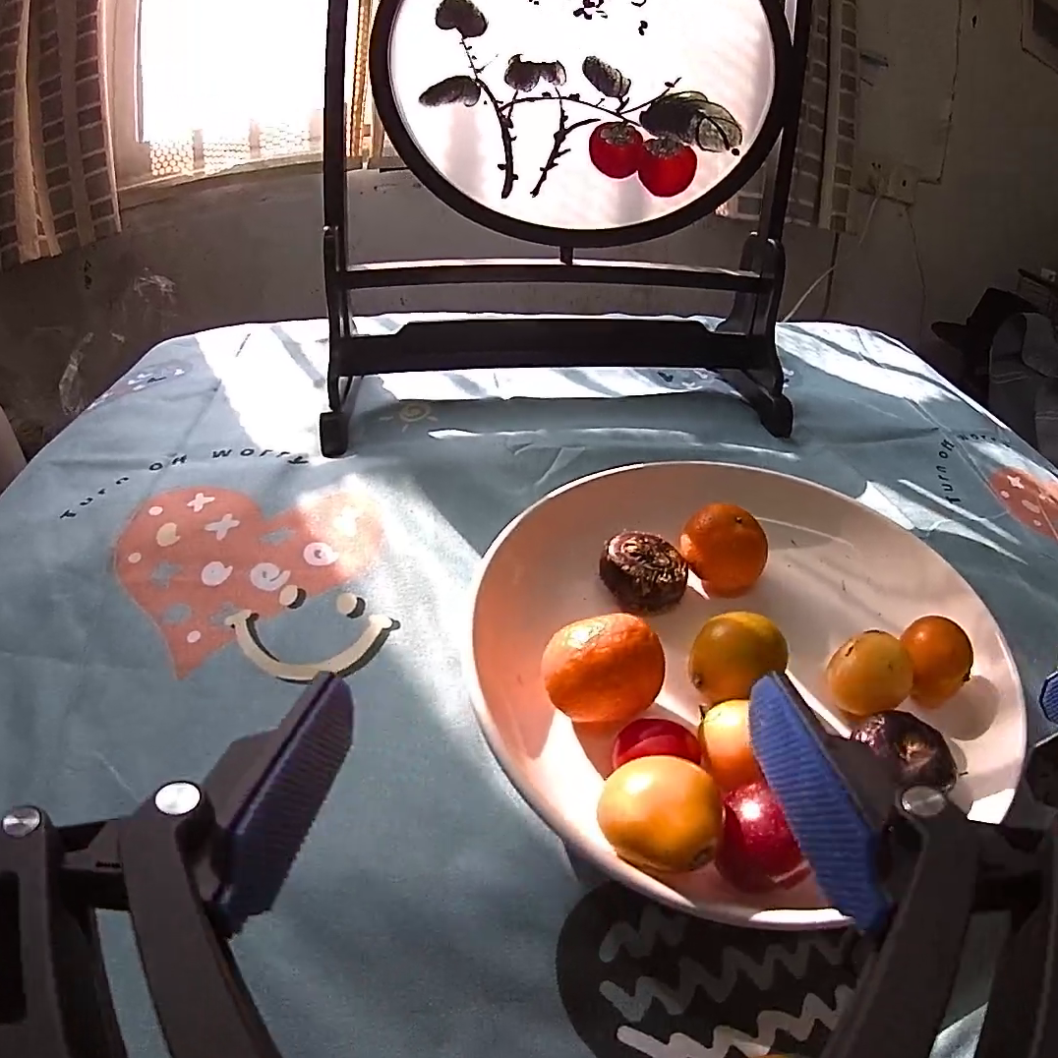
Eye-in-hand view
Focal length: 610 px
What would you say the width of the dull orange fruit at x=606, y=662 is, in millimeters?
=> 45 mm.
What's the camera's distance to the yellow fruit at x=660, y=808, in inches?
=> 6.1 in.
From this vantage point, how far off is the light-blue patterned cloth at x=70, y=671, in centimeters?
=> 21.1 cm.
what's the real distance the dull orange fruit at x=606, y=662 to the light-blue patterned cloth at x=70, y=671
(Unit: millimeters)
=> 245 mm.
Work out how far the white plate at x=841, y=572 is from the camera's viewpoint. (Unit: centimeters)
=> 31.1 cm.
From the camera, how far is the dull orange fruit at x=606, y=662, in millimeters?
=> 204 mm.
